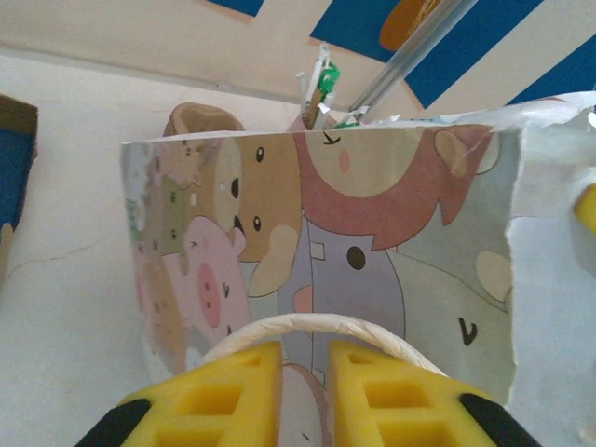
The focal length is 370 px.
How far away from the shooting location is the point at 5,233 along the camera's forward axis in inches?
12.20

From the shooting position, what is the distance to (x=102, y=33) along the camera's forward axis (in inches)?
20.78

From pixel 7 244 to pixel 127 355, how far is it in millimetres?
147

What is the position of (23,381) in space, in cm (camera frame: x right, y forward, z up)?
(-23.2, 30.6, -13.4)

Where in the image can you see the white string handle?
(307,321)

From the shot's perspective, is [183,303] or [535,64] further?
[535,64]

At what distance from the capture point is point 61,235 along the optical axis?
0.384m

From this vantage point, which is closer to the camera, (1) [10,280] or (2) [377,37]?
(1) [10,280]

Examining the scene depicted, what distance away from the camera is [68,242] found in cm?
38.3

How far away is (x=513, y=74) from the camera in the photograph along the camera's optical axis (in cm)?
70.6

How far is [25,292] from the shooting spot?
1.112ft

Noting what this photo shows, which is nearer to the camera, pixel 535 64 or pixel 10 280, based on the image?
pixel 10 280

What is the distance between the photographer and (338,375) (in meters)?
0.072

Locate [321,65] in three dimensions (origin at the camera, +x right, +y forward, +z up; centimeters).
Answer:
(3.3, 51.6, 22.2)

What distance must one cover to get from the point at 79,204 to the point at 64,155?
0.069 metres

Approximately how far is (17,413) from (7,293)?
4.09 inches

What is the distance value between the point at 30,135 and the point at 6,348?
0.236 meters

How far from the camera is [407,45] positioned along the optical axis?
0.823 m
